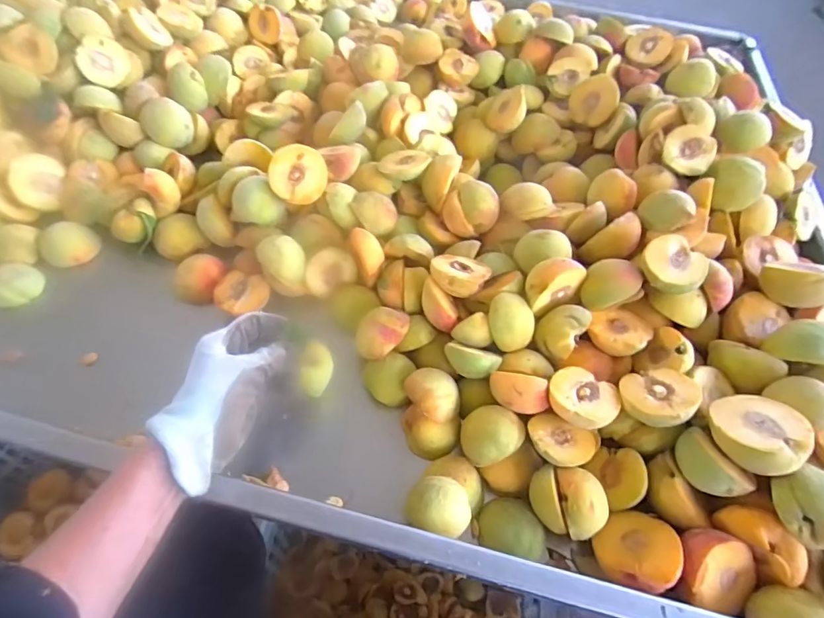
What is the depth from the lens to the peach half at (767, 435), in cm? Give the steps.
Opposite edges: (710, 432), (814, 432)
Actual size parallel to the image plane ≈ 8.6 cm
Size in pixels = 814 − 710 = 104 px
Focal length ≈ 470 px
Depth = focal length × actual size ÷ size in pixels = 470 × 8.6 ÷ 104 = 38.9 cm
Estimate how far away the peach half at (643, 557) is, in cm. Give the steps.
Opposite edges: (593, 553), (683, 553)
Actual size parallel to the image plane ≈ 7.4 cm
Size in pixels = 683 − 593 = 90 px
Depth = focal length × actual size ÷ size in pixels = 470 × 7.4 ÷ 90 = 38.6 cm
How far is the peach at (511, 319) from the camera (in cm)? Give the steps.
Opposite edges: (509, 292), (509, 352)
Actual size parallel to the image plane ≈ 6.1 cm
Size in pixels = 352 − 292 = 60 px
Depth = focal length × actual size ÷ size in pixels = 470 × 6.1 ÷ 60 = 47.8 cm
